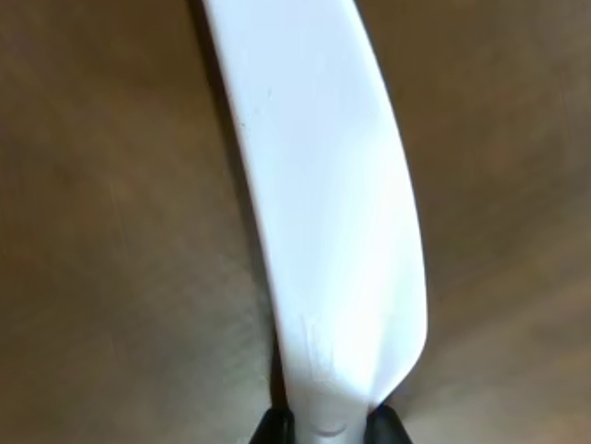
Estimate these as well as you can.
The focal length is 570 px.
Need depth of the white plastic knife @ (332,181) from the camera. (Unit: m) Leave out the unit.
0.075
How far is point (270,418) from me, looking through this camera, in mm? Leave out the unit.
87
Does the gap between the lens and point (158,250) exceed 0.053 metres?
Yes
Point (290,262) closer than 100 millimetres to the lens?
Yes
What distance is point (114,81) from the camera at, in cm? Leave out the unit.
7.2
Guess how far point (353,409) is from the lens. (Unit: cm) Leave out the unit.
9.4
